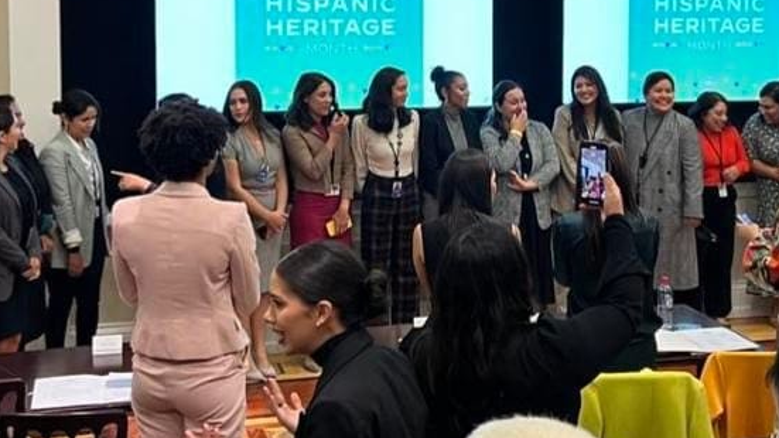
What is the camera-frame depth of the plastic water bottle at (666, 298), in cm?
489.8
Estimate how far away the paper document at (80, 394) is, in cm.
376.6
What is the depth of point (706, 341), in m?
4.391
